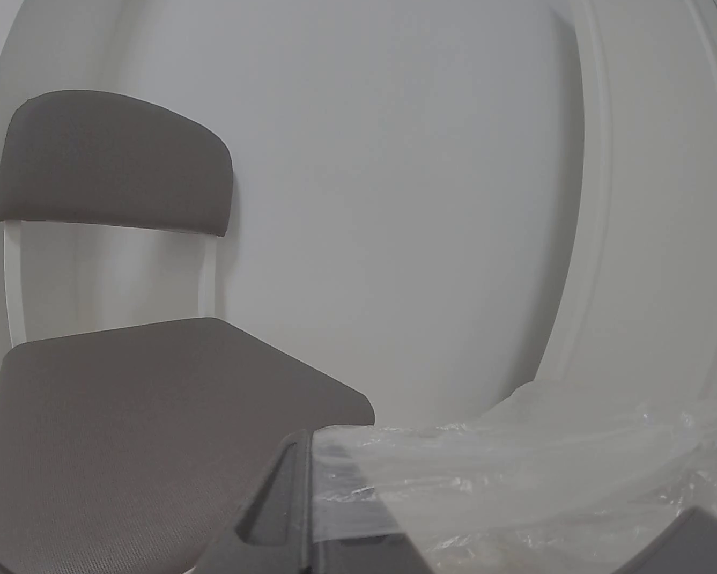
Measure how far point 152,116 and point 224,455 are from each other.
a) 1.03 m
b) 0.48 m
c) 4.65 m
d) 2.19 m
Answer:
b) 0.48 m
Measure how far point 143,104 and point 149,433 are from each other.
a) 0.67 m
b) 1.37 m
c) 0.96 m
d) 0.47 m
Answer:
d) 0.47 m
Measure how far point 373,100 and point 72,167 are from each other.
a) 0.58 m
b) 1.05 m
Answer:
a) 0.58 m
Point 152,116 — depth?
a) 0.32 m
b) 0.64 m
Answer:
a) 0.32 m
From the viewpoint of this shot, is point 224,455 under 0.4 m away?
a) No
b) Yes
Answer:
b) Yes
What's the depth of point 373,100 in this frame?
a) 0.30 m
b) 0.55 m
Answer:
b) 0.55 m
